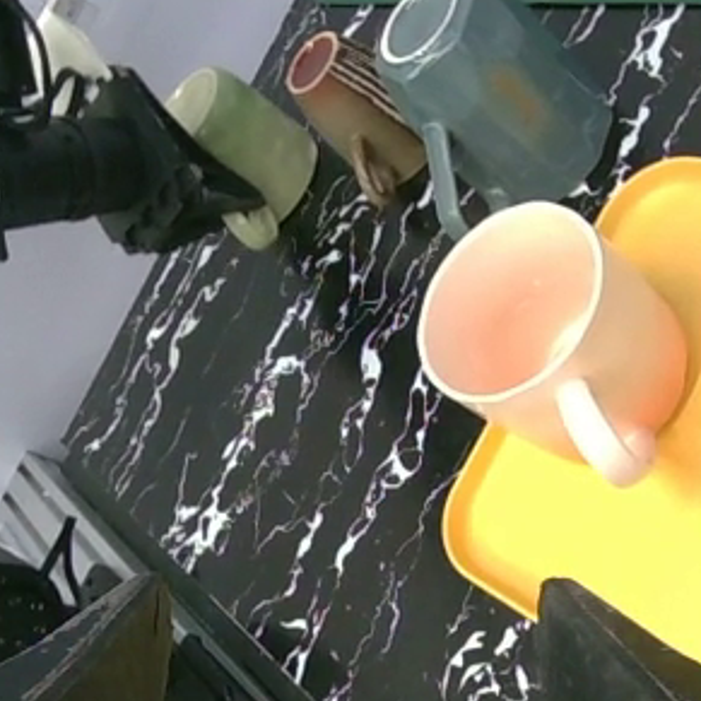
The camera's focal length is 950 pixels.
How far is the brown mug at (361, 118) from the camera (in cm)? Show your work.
True size ≈ 10.0 cm
Edge pixels: (308, 39), (403, 181)
Size in the image = sqrt((403 - 308)^2 + (181 - 39)^2) = 171 px
Distance from the camera = focal length * true size / size in the image = 950 * 10.0 / 171 = 55.6 cm
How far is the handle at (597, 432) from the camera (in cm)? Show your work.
True size ≈ 4.1 cm
Edge pixels: (557, 401), (646, 470)
Size in the image = sqrt((646 - 557)^2 + (470 - 401)^2) = 113 px
Distance from the camera = focal length * true size / size in the image = 950 * 4.1 / 113 = 34.5 cm
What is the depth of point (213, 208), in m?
0.59
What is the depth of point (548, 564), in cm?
42.6
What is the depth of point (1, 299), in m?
0.77
